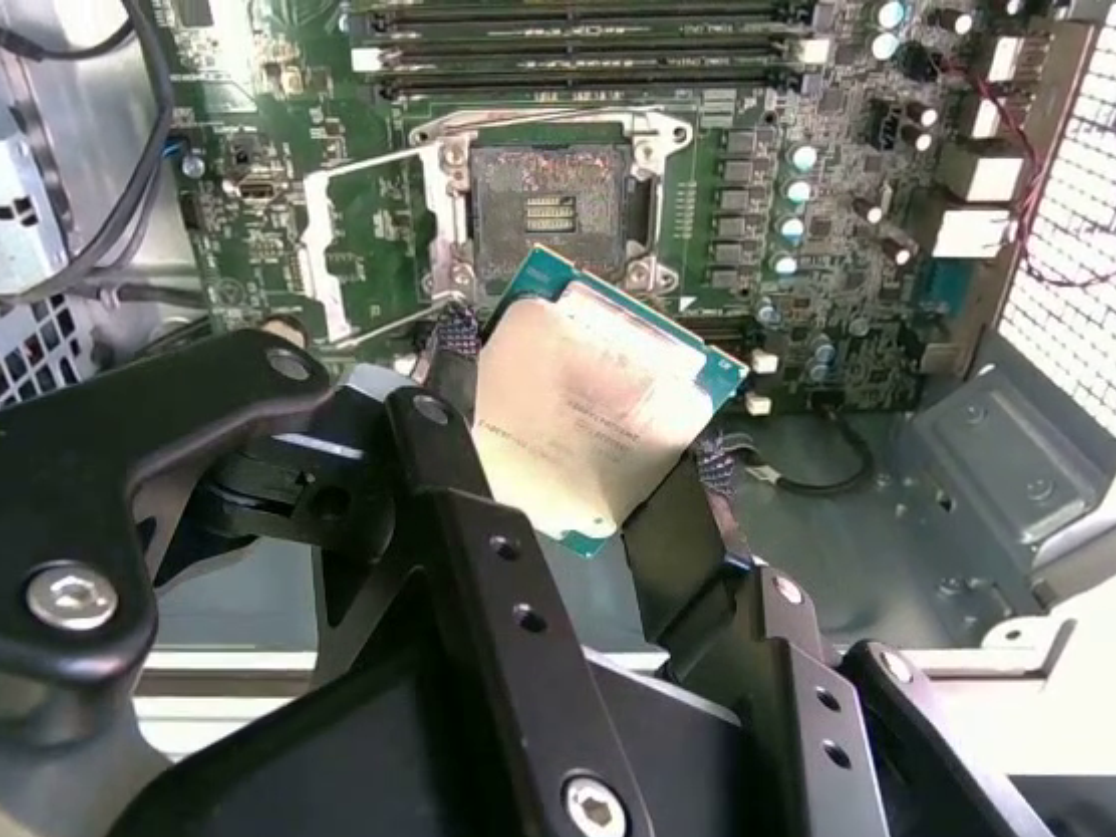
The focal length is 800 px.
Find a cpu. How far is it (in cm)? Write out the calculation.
Location: (593, 404)
Endpoints: (481, 351), (674, 466)
Apparent size = √((674 − 481)² + (466 − 351)²) = 225 px
Physical size ≈ 4.1 cm
Depth = focal length × physical size / apparent size = 800 × 4.1 / 225 = 14.6 cm
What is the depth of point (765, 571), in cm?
12.0
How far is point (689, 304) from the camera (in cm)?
32.5
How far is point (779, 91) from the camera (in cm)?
27.2
